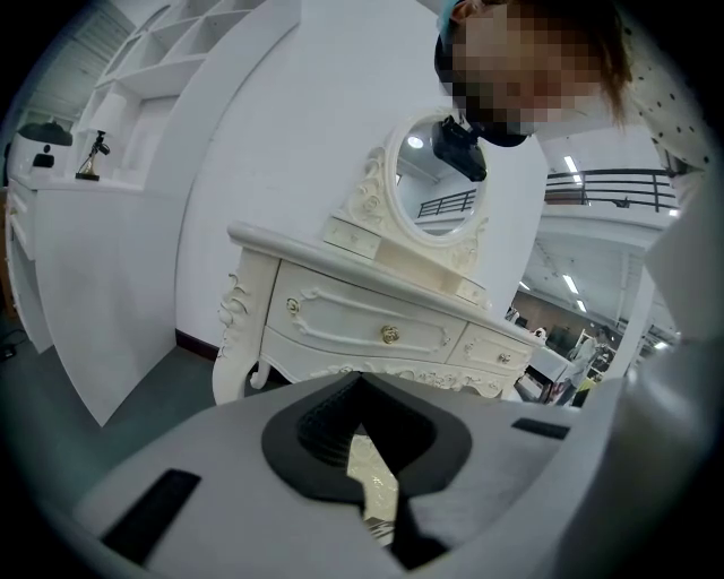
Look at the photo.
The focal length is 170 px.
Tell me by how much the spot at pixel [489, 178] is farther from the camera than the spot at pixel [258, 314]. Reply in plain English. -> From the camera, the spot at pixel [489, 178] is more distant than the spot at pixel [258, 314] by 38.4 centimeters.
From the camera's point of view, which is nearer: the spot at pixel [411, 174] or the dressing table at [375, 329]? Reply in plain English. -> Checking the spot at pixel [411, 174] against the dressing table at [375, 329], the one with less depth is the dressing table at [375, 329].
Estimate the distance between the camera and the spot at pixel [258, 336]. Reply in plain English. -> Looking through the camera, the spot at pixel [258, 336] is about 26.7 centimeters away.
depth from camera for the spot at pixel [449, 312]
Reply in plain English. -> The depth of the spot at pixel [449, 312] is 31.7 centimeters.
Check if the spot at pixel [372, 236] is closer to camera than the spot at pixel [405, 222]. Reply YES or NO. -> YES
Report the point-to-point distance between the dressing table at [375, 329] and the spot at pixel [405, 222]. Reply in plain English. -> Straight-line distance, the dressing table at [375, 329] to the spot at pixel [405, 222]: 49.5 centimeters.
